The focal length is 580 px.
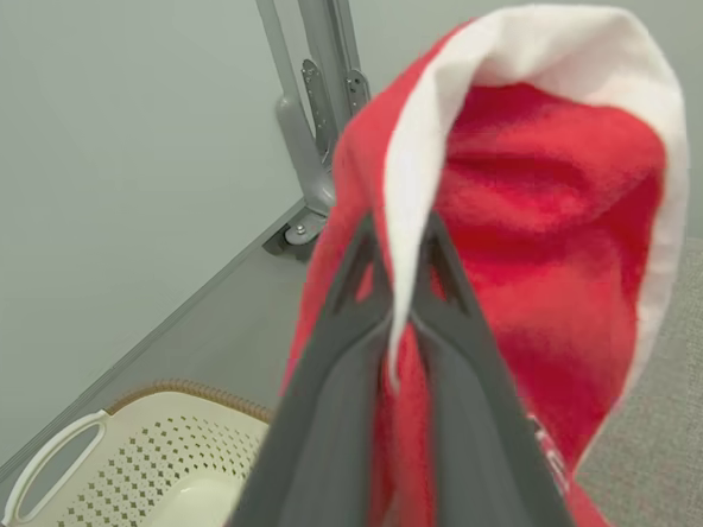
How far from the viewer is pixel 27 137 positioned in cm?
57.6

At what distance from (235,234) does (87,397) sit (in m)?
0.274

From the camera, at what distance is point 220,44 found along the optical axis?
27.81 inches

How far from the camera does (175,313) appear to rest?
74.8 centimetres

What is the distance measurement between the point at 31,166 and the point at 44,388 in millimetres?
260

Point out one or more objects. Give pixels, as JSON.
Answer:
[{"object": "red garment", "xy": [561, 204]}]

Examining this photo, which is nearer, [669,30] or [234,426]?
[669,30]

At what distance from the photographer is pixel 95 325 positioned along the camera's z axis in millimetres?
710

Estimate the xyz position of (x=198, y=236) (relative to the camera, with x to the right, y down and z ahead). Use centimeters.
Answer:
(-20.1, -3.8, 78.4)

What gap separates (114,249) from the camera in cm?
69.3

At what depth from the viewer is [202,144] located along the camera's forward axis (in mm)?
738

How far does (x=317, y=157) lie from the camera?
2.884ft

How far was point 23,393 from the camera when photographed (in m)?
0.672

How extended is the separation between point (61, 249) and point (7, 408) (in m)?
0.185

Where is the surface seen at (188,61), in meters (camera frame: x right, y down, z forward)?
(-0.195, -0.244, 0.681)

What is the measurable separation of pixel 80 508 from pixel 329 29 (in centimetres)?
64.7
